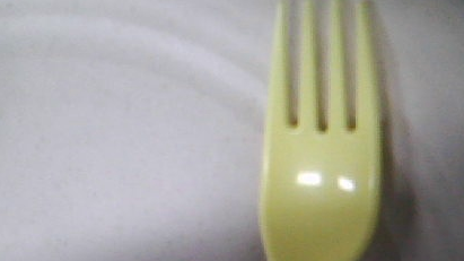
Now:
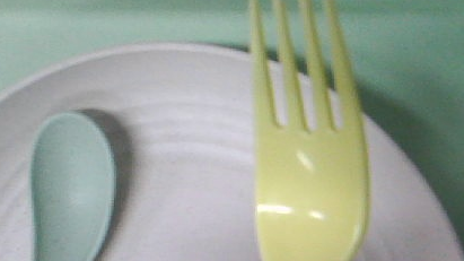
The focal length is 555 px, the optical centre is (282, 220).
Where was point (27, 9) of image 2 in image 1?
out of view
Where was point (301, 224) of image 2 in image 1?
moved
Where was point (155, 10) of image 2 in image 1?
out of view
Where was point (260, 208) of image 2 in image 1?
moved
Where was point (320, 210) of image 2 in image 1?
moved
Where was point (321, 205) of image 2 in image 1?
moved
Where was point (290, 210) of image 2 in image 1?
moved
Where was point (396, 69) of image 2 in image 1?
out of view
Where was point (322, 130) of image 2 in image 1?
moved
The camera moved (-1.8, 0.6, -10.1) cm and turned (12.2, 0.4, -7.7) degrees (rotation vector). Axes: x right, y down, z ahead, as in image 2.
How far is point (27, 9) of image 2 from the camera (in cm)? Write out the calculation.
In image 1: out of view, so can't triangulate
Depth by eye ≈ 23.4 cm
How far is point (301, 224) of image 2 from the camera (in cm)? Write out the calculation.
In image 1: it moved, so can't triangulate
Depth by eye ≈ 11.3 cm
